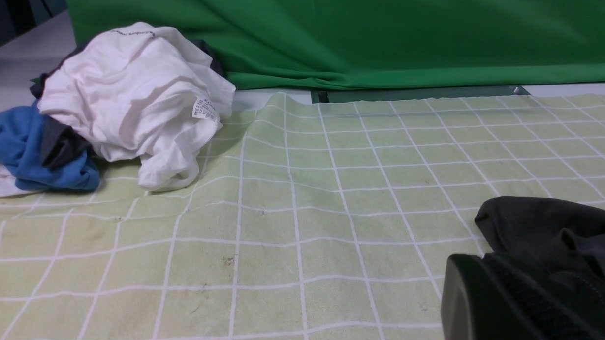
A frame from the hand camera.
Question: What's the length of the vector from the blue cloth at (20, 144) to point (264, 198), in cm? Just the number.
Answer: 23.3

Question: For this image, is the blue cloth at (20, 144) less than 21 cm away from the camera?
Answer: no

Question: i need the depth for point (273, 15)
Give it in cm. Just the number.
Answer: 60.4

Question: Compute the depth of point (452, 91) in camera coordinates. Give it in cm. Just the number.
Answer: 61.7

Question: camera to point (556, 136) distance pls
Give it in cm. Just the number.
Answer: 51.0

Question: Point (479, 24) and point (600, 236): which one is nearer to the camera?
Answer: point (600, 236)

Question: distance point (224, 8) and point (479, 24)
Give it in cm. Just the number.
Answer: 34.8

Question: If you measured straight from point (556, 136) to point (452, 91) with a ruler, what would you get, in cm? Just the number.
Answer: 15.2

